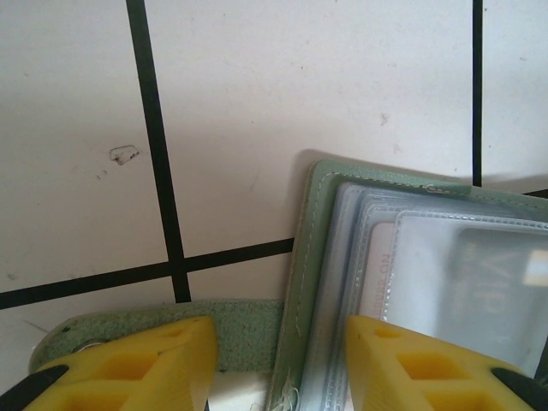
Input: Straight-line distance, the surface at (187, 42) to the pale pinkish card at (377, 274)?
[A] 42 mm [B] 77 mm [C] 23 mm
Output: B
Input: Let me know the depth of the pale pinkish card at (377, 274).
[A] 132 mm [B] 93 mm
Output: B
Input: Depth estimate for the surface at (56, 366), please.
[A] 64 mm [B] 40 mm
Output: A
